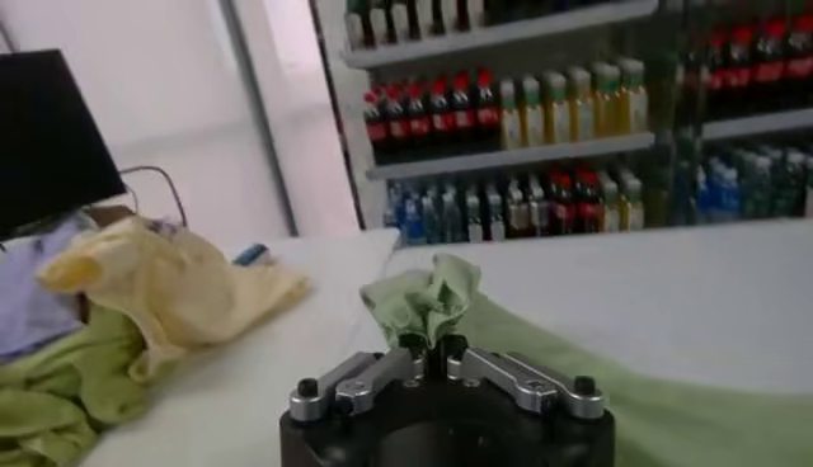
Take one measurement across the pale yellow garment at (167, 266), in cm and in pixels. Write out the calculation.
True size ≈ 15.8 cm
Opposite edges: (143, 218), (205, 344)
Size in pixels = √((205 − 143)² + (344 − 218)²) = 140 px
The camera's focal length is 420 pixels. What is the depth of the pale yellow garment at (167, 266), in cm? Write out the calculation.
Distance from the camera = focal length × true size ÷ size in pixels = 420 × 15.8 ÷ 140 = 47.4 cm
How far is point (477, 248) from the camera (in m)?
0.593
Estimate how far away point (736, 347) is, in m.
0.359
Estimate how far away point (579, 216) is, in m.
1.378
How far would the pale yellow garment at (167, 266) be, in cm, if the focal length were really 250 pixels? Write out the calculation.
Distance from the camera = focal length × true size ÷ size in pixels = 250 × 15.8 ÷ 140 = 28.2 cm
